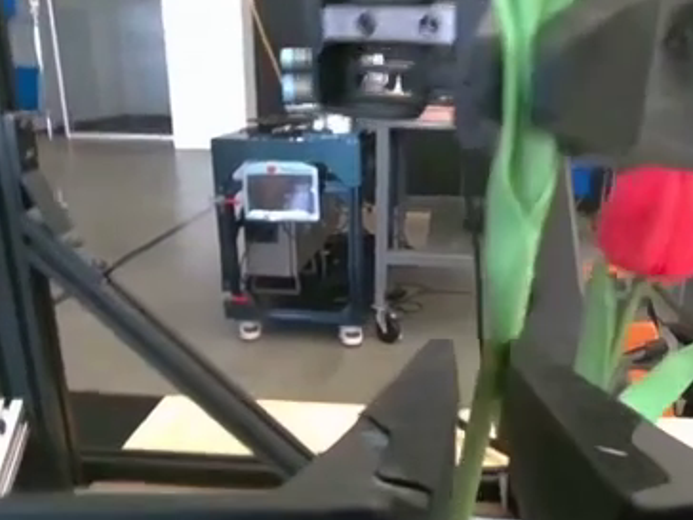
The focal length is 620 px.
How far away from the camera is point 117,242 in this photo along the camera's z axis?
379.8cm

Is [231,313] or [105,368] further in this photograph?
[231,313]

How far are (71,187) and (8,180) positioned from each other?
4910 mm

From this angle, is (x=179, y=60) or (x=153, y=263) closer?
(x=153, y=263)

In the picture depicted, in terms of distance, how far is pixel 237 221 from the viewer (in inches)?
101.12

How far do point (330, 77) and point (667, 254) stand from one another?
0.12 meters

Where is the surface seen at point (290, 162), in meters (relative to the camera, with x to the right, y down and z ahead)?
(-0.204, -0.367, 2.363)

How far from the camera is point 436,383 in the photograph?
8.4 cm

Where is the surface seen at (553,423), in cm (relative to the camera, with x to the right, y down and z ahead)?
(2.6, 2.0, 7.3)

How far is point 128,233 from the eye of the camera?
393.7cm

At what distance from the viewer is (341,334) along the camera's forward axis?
262.2 cm

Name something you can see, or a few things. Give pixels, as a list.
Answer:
- stem (475, 412)

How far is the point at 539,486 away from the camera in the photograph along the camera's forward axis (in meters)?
0.08

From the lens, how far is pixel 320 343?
8.571 ft

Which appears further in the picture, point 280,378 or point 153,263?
point 153,263

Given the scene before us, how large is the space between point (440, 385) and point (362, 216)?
2443mm

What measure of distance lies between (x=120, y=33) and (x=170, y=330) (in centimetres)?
464.2

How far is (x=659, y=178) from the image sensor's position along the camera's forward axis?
0.20 metres
